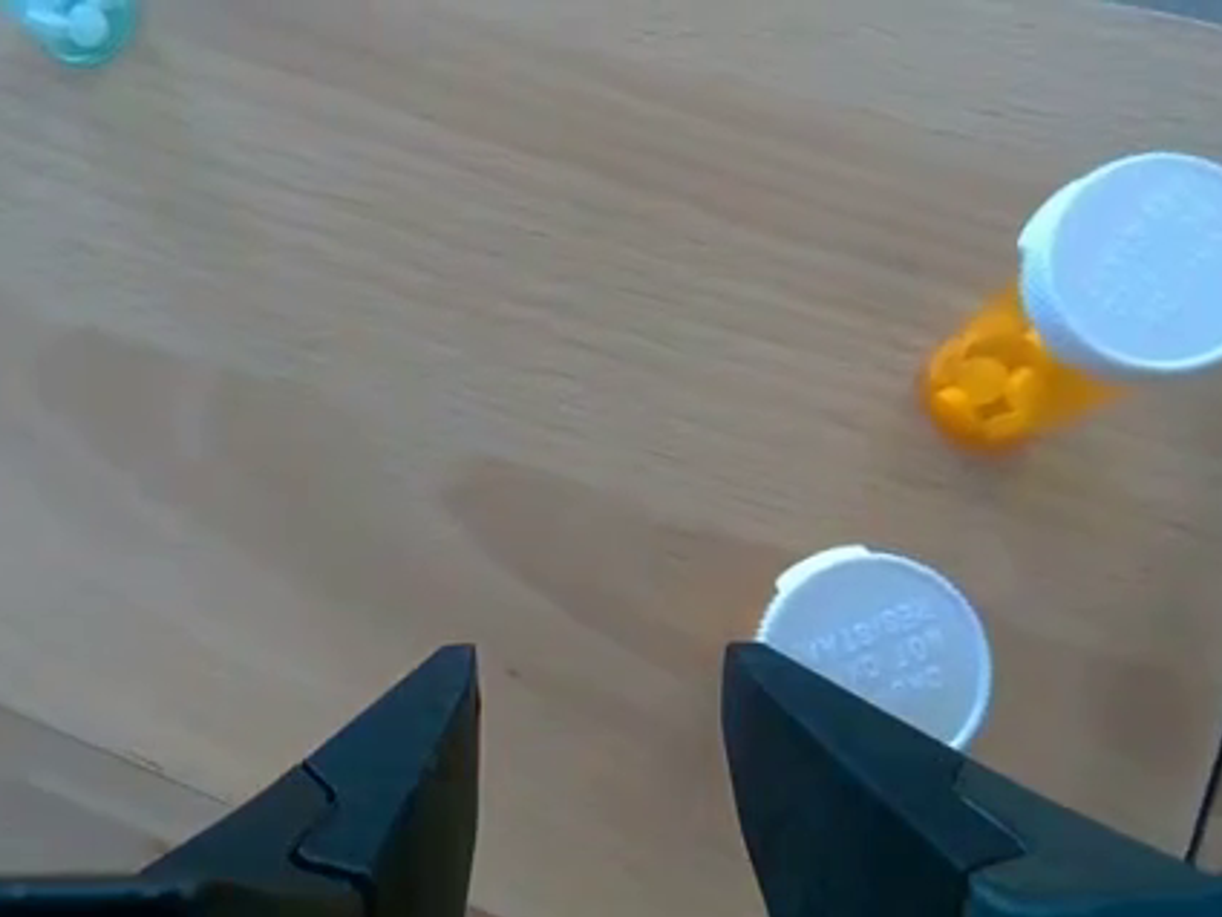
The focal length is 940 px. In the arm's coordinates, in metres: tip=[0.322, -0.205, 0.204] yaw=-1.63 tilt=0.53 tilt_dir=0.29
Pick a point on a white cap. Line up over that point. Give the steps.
White cap: at (1154, 240)
Spot straight below the gripper: (655, 666)
Error right in the picture ≈ 0.063 m
Error up in the picture ≈ 0.051 m
Picture right, in the arm's axes = (cos(yaw), sin(yaw)) = (cos(-1.63), sin(-1.63)) = (-0.059, -0.998)
Picture up, in the arm's axes = (-sin(yaw), cos(yaw)) = (0.998, -0.059)
Move = error right · picture right + error up · picture up = 0.063 · (-0.059, -0.998) + 0.051 · (0.998, -0.059) = (0.047, -0.066) m
New position = tip + move = (0.322, -0.205) + (0.047, -0.066) = (0.369, -0.271) m
Distance to move = √(0.047² + (-0.066)²) = 0.081 m
Already lined up (within 0.02 m)? 0.081 ≥ 0.02, so no
